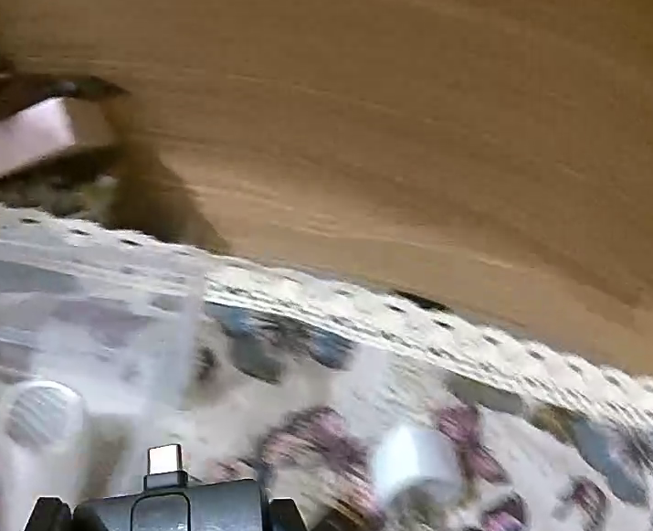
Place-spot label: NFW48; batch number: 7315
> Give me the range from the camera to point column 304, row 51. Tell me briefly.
Roughly 346 millimeters from the viewpoint.
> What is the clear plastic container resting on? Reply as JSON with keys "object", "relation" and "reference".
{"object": "clear plastic container", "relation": "on", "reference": "floral cloth"}
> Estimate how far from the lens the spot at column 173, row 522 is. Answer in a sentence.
Its depth is about 106 millimeters.
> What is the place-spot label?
The place-spot label is NFW48.
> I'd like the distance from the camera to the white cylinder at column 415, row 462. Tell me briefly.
Close to 234 millimeters.
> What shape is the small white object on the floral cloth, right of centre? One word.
Cylindrical
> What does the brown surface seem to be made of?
Wood or wood-look material
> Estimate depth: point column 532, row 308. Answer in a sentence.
It's about 417 millimeters away.
